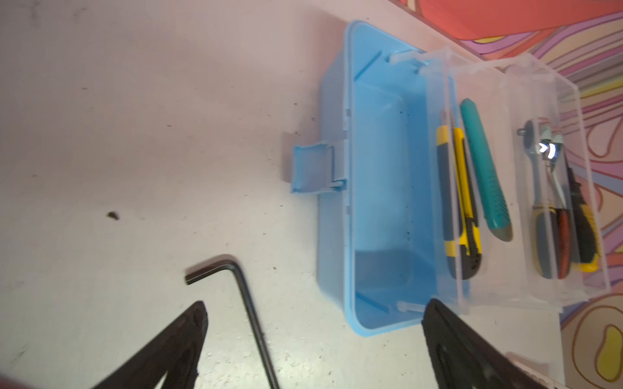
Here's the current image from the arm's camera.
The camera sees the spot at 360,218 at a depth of 267 millimeters.
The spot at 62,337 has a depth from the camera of 158 millimeters.
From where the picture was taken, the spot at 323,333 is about 236 millimeters away.
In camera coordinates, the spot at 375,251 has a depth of 272 millimeters.
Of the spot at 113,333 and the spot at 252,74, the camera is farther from the spot at 252,74.
